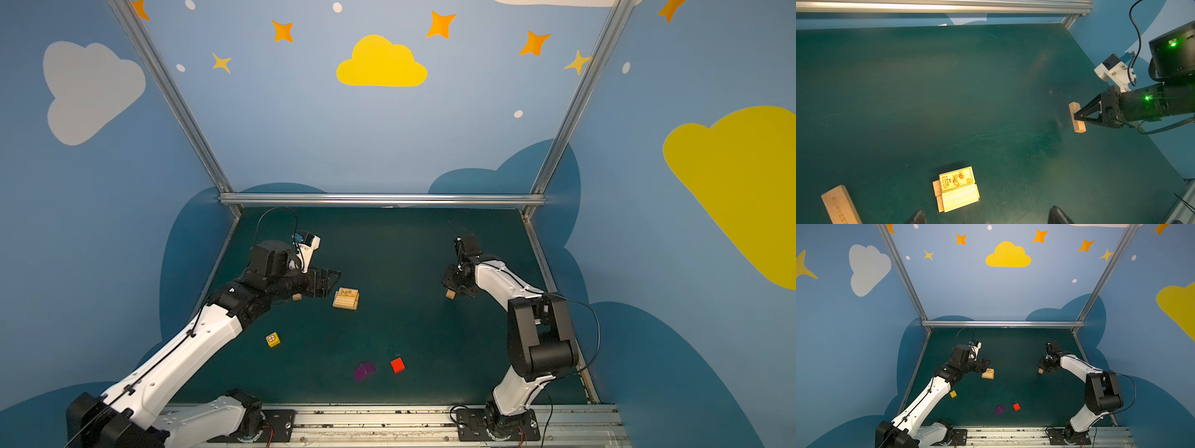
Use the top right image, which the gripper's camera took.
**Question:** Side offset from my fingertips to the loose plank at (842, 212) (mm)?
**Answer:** About 212 mm to the left.

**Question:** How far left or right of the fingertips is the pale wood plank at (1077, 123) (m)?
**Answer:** Something like 0.231 m to the right.

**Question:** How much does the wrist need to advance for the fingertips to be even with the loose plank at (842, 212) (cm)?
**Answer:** 9.1 cm or so.

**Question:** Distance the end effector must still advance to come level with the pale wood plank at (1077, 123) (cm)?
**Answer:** The pale wood plank at (1077, 123) is 28.0 cm ahead.

